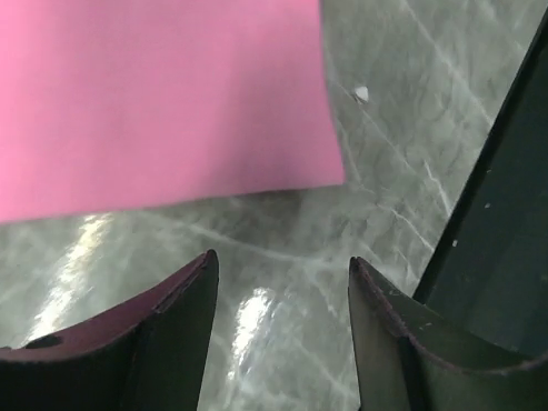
I'm checking: the spot at pixel (332, 52) further than 7 in from the camera? (Y/N)
=> Y
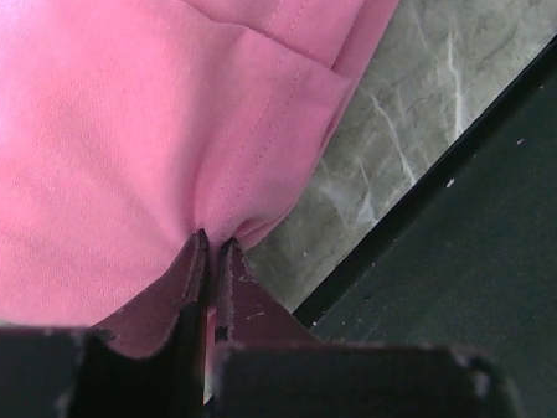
I'm checking: the spot at pixel (13, 324) further than 3 in from the camera? (Y/N)
=> Y
